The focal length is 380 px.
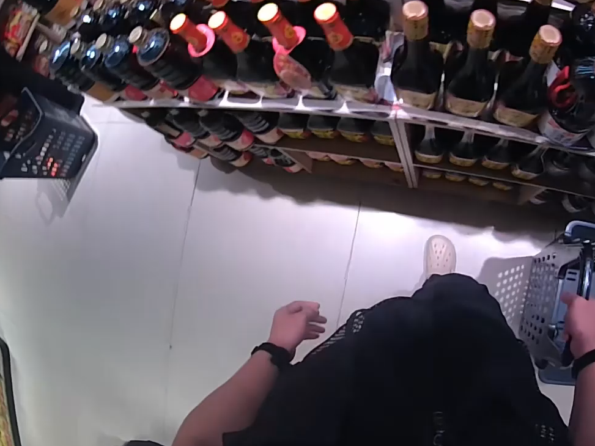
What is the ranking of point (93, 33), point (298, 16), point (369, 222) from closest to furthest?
point (298, 16) < point (93, 33) < point (369, 222)

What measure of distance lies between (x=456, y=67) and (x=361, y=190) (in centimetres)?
98.2

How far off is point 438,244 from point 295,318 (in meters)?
0.846

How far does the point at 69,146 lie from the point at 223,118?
1.537 metres

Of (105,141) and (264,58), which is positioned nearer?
(264,58)

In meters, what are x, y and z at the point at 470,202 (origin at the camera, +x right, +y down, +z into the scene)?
(0.634, -0.074, 1.292)

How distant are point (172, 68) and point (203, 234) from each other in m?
1.146

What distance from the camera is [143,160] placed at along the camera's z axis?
77.47 inches

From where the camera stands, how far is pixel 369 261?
4.941 ft

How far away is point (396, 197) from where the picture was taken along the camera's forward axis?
4.668 ft

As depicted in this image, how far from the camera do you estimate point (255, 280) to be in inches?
65.58

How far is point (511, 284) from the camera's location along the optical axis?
1.262 metres

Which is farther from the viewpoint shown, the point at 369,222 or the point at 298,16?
the point at 369,222

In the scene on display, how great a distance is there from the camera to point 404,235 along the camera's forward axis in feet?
4.774

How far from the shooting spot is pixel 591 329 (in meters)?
0.442

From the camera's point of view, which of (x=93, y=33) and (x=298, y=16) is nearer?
(x=298, y=16)

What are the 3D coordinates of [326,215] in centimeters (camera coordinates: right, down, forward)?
(11.9, -2.9, 154.5)

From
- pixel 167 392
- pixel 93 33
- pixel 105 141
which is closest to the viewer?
pixel 93 33

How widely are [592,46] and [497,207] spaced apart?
3.083 feet

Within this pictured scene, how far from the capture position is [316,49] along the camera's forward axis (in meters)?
0.589

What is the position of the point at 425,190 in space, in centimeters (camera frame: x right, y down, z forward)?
(46.7, -11.9, 132.9)

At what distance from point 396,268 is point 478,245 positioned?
343 mm

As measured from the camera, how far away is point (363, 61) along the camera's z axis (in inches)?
22.05
